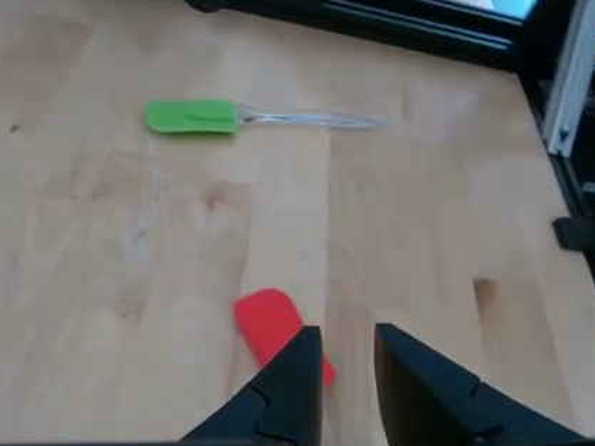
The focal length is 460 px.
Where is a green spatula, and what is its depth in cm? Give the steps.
Pixel: (175, 115)
Opposite edges: (145, 116), (367, 116)
Size in the image = 367 - 145 = 222 px
Real size ≈ 16.4 cm
Distance from the camera = focal length × real size / size in the image = 460 × 16.4 / 222 = 34.0 cm
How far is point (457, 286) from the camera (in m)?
0.28
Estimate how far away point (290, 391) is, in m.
0.07
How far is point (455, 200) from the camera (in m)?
0.32
